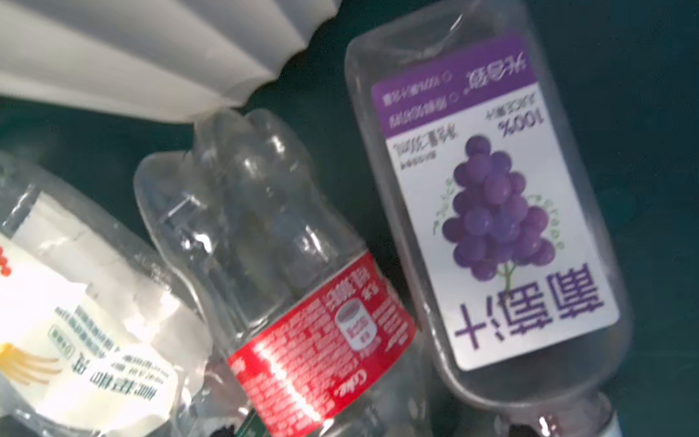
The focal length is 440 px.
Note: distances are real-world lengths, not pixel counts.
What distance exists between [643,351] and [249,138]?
168 mm

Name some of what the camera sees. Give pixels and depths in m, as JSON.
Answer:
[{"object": "grape juice bottle", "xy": [493, 219], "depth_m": 0.144}]

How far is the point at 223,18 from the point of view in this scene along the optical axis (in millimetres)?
116

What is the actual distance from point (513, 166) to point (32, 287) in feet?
0.549

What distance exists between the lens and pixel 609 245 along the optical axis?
14.0cm

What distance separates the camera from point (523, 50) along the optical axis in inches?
5.52

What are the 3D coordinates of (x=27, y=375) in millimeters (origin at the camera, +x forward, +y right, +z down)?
(158, -111, 50)

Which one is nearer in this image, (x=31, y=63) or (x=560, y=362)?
(x=31, y=63)

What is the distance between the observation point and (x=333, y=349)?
13.5 centimetres

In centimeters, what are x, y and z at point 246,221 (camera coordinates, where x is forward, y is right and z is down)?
(14.5, -3.3, 0.0)

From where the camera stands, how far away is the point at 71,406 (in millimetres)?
158

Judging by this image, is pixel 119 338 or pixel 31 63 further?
pixel 119 338

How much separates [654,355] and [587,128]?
0.285 ft

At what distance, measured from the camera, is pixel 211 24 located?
4.50 inches

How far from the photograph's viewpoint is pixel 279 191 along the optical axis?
151mm

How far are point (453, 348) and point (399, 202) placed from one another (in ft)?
0.159

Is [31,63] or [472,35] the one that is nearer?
[31,63]

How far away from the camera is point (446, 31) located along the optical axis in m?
0.144
